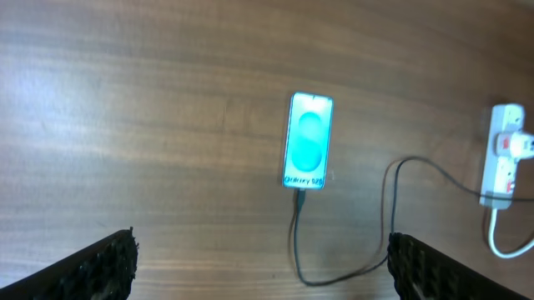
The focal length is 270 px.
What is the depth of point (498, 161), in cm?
52.2
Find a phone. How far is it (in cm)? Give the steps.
Pixel: (310, 107)
Edges: (303, 188), (312, 94)
Size in pixels = sqrt((312 - 303)**2 + (188 - 94)**2) = 94 px
Real size ~ 14.7 cm
Depth = focal length * real size / size in pixels = 270 * 14.7 / 94 = 42.2 cm
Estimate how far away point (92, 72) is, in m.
0.344
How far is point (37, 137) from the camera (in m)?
0.330
